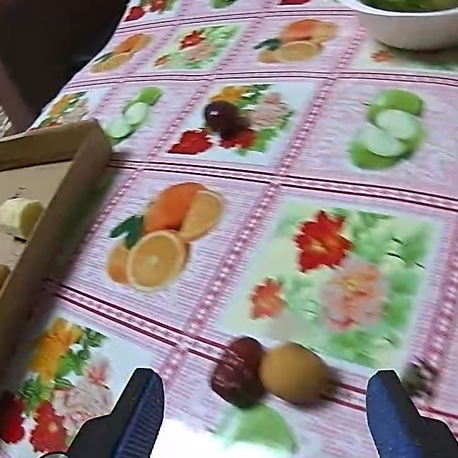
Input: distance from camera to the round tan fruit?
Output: 0.180 m
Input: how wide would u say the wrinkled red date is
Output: 0.023 m
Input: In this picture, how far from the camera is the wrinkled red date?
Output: 0.193 m
